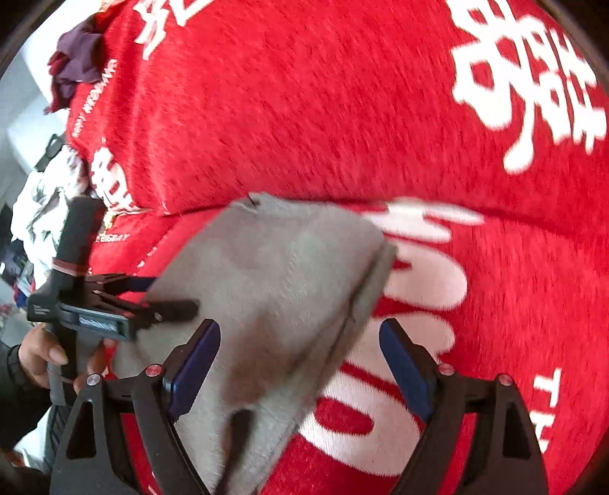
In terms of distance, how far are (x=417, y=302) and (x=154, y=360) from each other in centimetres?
24.1

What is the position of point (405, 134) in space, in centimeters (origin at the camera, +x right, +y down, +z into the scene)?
(8.4, -9.8, 15.2)

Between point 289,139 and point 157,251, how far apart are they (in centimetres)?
34.1

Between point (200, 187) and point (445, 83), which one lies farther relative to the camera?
point (200, 187)

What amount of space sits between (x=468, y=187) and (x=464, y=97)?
79 millimetres

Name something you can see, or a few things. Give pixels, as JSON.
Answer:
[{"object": "backrest", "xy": [343, 95]}, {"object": "garment", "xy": [274, 289]}]

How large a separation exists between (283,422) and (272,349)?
5.6 centimetres

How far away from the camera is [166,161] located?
1.024 feet

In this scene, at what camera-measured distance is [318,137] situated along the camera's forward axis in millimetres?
188

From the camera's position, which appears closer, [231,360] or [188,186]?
[231,360]

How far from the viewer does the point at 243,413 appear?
0.142m

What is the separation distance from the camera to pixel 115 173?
0.436 metres

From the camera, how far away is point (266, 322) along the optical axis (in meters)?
0.175

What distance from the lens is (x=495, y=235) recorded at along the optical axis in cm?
17.7

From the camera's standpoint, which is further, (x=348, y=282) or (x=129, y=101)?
(x=129, y=101)

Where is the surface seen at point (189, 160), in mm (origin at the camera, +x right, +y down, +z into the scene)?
(-153, -137, 279)

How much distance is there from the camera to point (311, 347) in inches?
6.41

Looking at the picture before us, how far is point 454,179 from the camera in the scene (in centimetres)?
15.8
